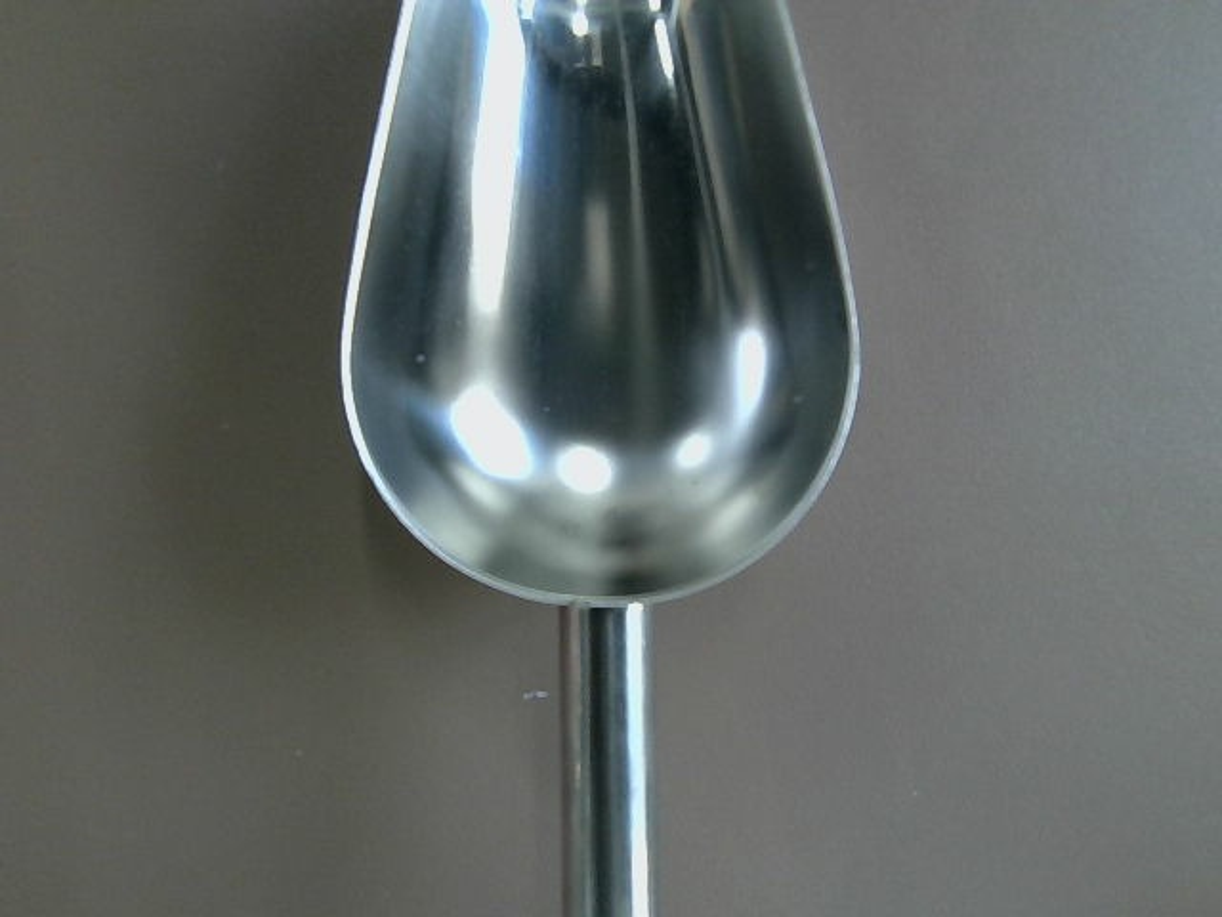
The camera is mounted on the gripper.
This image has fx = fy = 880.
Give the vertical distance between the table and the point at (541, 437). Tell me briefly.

Its height is 18mm.

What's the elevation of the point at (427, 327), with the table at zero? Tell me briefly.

Its height is 17mm.

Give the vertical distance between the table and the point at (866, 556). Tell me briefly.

It's 0mm up.

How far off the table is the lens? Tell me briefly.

It's 213mm up.

